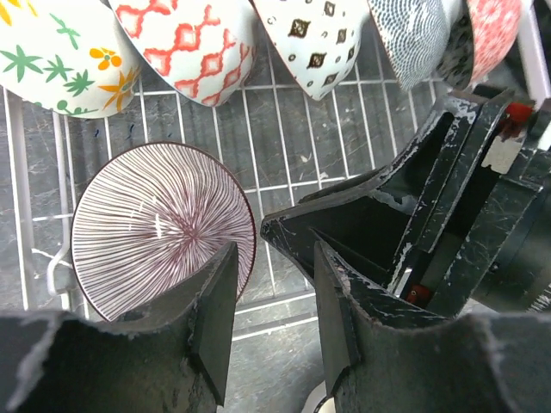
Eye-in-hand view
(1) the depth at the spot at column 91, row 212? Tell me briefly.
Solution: The spot at column 91, row 212 sits about 19.9 cm away.
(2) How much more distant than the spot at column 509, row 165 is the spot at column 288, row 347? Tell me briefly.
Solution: My estimate is 21.1 cm.
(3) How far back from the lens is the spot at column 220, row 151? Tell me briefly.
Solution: Roughly 30.5 cm.
